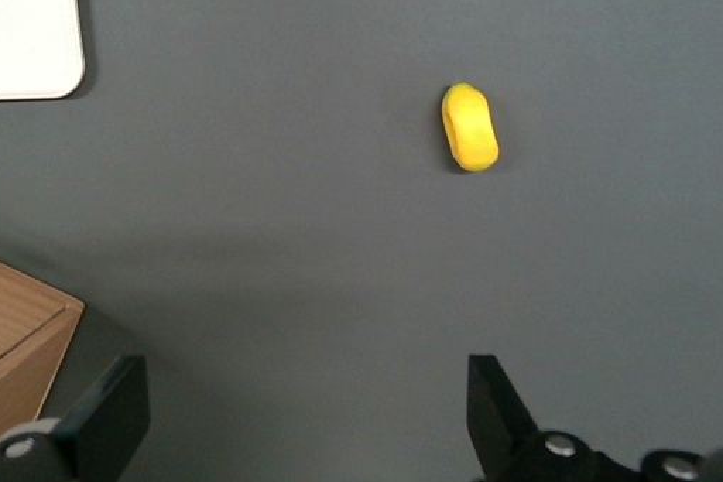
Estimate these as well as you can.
Width-wise, the yellow lemon comes in at 1.8 in.
The estimated length of the yellow lemon is 3.5 in.
Looking through the camera, the yellow lemon is about 20.2 in away.
